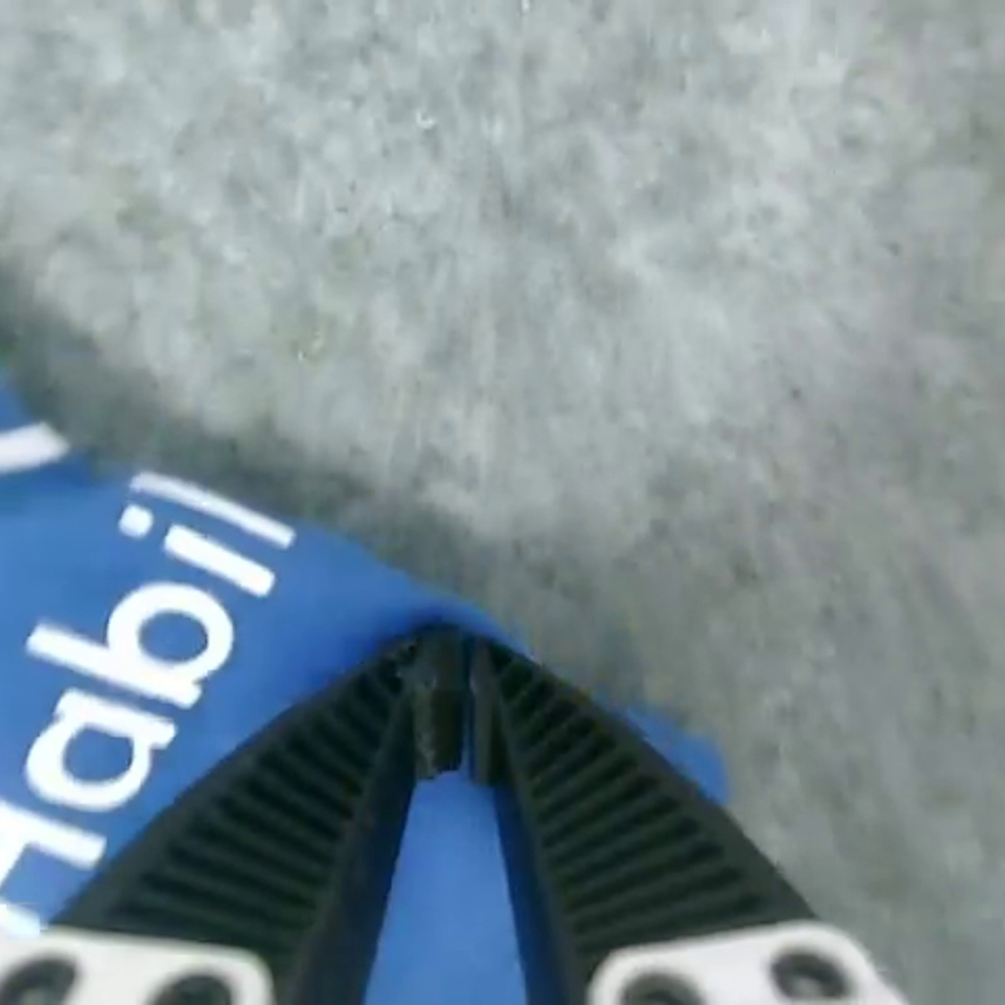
**Question:** Quick one: depth of the white lettering located at (91, 710)?
**Answer:** about 118 mm

**Question:** I'm curious how wide the white lettering located at (91, 710) is.
**Answer:** about 13 mm

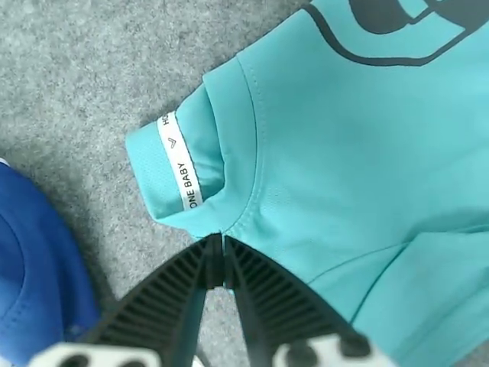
**Question:** Quick one: depth of the label located at (181, 172)?
**Answer:** about 173 mm

**Question:** I'm curious how wide the label located at (181, 172) is.
**Answer:** about 10 mm

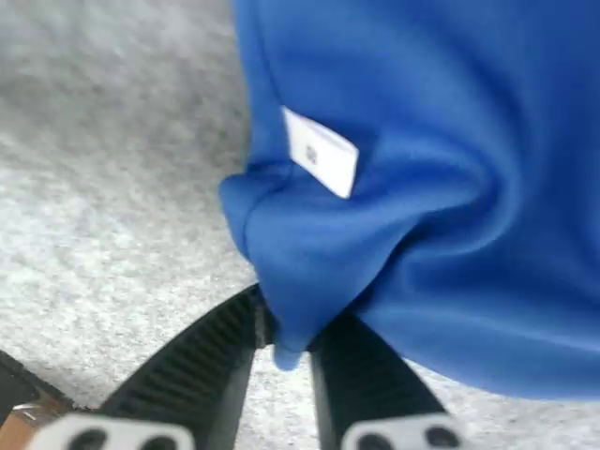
**Question:** Quick one: depth of the white label located at (320, 152)?
**Answer:** about 87 mm

